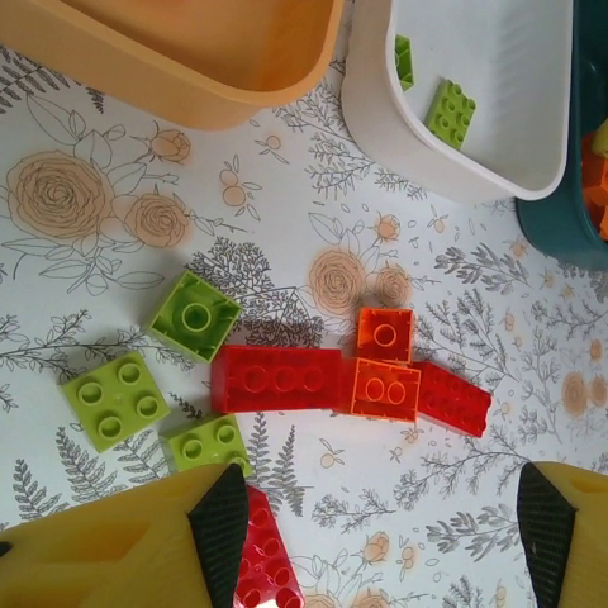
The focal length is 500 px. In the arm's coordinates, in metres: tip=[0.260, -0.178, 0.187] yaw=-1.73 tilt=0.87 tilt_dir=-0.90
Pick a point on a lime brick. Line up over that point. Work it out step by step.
Lime brick: at (117, 399)
Going straight down, the gripper lands at: (150, 426)
Gap right in the picture: about -0.018 m
Gap up in the picture: about 0.013 m
Picture right, in the arm's axes = (cos(yaw), sin(yaw)) = (cos(-1.73), sin(-1.73)) = (-0.159, -0.987)
Picture up, in the arm's axes = (-sin(yaw), cos(yaw)) = (0.987, -0.159)
Move = gap right * picture right + gap up * picture up = -0.018 * (-0.159, -0.987) + 0.013 * (0.987, -0.159) = (0.016, 0.016) m
New position = tip + move = (0.260, -0.178) + (0.016, 0.016) = (0.276, -0.162) m
Length of the move = sqrt(0.016^2 + 0.016^2) = 0.023 m
Already lined up (within 0.02 m)? 0.023 >= 0.02, so no
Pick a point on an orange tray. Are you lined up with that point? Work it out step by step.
Orange tray: at (223, 62)
Going straight down, the gripper lands at: (150, 426)
Gap right in the picture: about 0.025 m
Gap up in the picture: about 0.189 m
Picture right, in the arm's axes = (cos(yaw), sin(yaw)) = (cos(-1.73), sin(-1.73)) = (-0.159, -0.987)
Picture up, in the arm's axes = (-sin(yaw), cos(yaw)) = (0.987, -0.159)
Move = gap right * picture right + gap up * picture up = 0.025 * (-0.159, -0.987) + 0.189 * (0.987, -0.159) = (0.183, -0.055) m
New position = tip + move = (0.260, -0.178) + (0.183, -0.055) = (0.443, -0.233) m
Length of the move = sqrt(0.183^2 + (-0.055)^2) = 0.191 m
Lined up (within 0.02 m)? 0.191 >= 0.02, so no
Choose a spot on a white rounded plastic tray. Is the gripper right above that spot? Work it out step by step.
White rounded plastic tray: at (504, 50)
Going straight down, the gripper lands at: (150, 426)
Gap right in the picture: about 0.255 m
Gap up in the picture: about 0.286 m
Picture right, in the arm's axes = (cos(yaw), sin(yaw)) = (cos(-1.73), sin(-1.73)) = (-0.159, -0.987)
Picture up, in the arm's axes = (-sin(yaw), cos(yaw)) = (0.987, -0.159)
Move = gap right * picture right + gap up * picture up = 0.255 * (-0.159, -0.987) + 0.286 * (0.987, -0.159) = (0.242, -0.297) m
New position = tip + move = (0.260, -0.178) + (0.242, -0.297) = (0.502, -0.475) m
Length of the move = sqrt(0.242^2 + (-0.297)^2) = 0.383 m
Lined up (within 0.02 m)? 0.383 >= 0.02, so no
